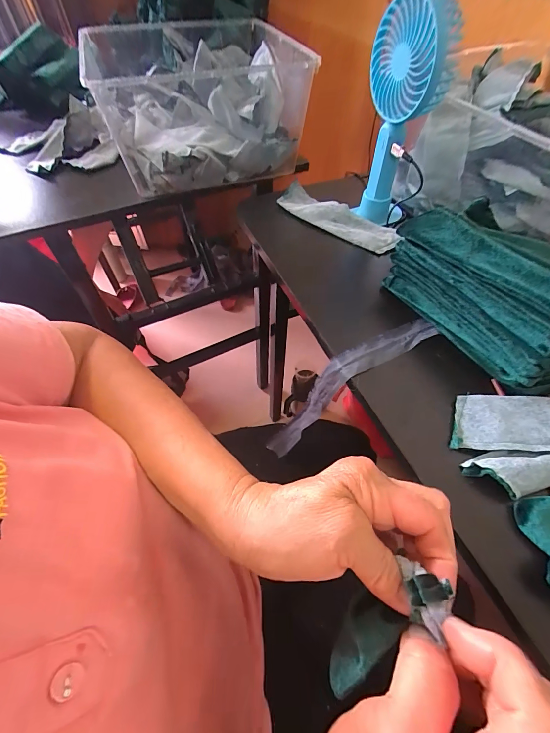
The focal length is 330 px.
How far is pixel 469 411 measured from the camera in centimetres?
29.2

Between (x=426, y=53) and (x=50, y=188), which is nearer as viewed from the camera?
(x=426, y=53)

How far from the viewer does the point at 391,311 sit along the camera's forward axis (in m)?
0.47

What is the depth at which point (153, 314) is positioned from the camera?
705mm

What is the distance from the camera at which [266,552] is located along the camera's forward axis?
0.18 meters

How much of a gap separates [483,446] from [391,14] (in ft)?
1.39

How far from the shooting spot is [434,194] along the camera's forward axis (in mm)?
477

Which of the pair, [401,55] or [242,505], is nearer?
[242,505]

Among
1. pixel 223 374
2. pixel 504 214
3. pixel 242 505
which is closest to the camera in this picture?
pixel 242 505

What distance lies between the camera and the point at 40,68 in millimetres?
719

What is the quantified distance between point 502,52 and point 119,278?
145.7cm

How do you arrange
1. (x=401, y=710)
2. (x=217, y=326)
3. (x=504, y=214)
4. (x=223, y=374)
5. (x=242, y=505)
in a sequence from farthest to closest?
(x=217, y=326)
(x=223, y=374)
(x=504, y=214)
(x=242, y=505)
(x=401, y=710)

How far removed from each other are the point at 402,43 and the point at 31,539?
1.660 feet

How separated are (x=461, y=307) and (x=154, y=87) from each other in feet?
1.87

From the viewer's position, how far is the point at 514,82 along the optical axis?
44.0 cm

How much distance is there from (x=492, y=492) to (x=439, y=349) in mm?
140

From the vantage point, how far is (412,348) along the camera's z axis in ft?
1.13

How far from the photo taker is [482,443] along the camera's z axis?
10.75 inches

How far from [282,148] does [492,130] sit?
0.28 meters

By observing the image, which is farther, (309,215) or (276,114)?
(276,114)

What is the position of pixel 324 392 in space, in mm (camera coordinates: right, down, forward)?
(52, 28, 349)

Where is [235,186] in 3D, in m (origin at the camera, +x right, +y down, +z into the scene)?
(-0.063, -0.287, 0.531)

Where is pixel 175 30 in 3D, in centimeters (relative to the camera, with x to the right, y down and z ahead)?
(-16.9, -57.0, 56.6)
